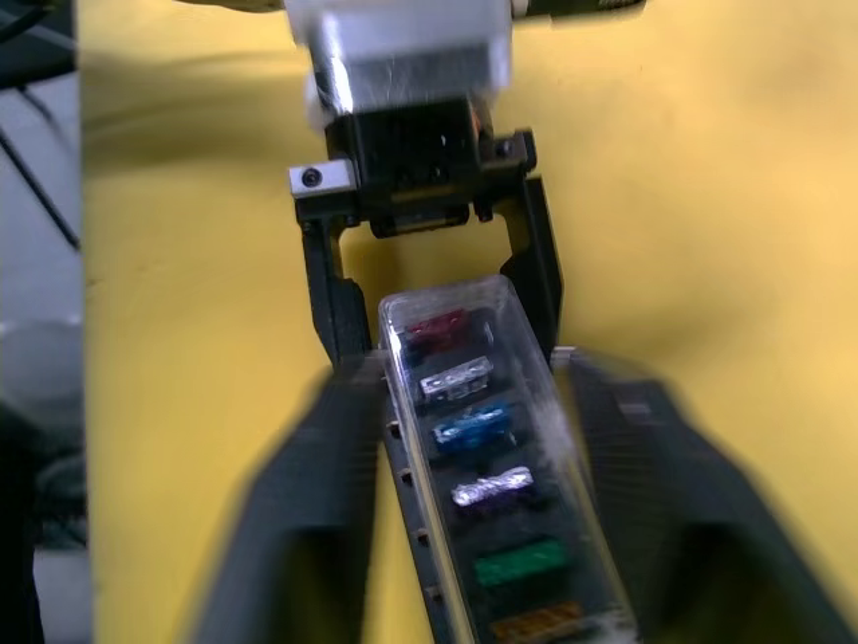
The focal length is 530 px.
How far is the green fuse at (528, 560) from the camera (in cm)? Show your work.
Real span ≈ 2.1 cm
Opposite edges: (477, 575), (565, 550)
Span in pixels = √((565 - 477)² + (575 - 550)²) = 91 px
Distance from the camera = focal length × real span / span in pixels = 530 × 2.1 / 91 = 12.2 cm
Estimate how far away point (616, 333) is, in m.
0.183
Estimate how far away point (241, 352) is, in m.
0.188
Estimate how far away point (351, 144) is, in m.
0.155
